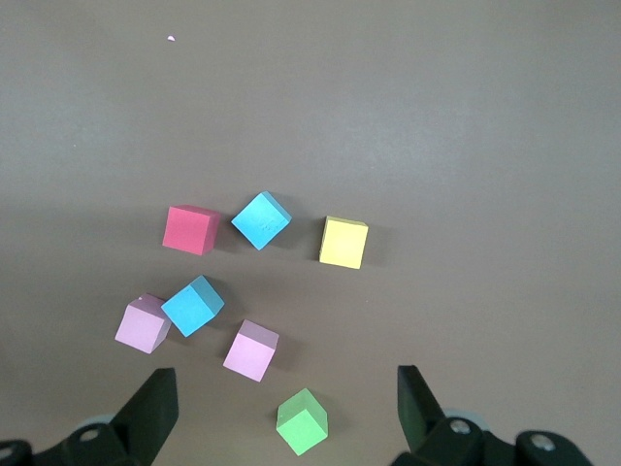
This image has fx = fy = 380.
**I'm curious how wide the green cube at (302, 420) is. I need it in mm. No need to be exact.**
about 83 millimeters

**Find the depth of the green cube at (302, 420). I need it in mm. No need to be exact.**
about 588 millimeters

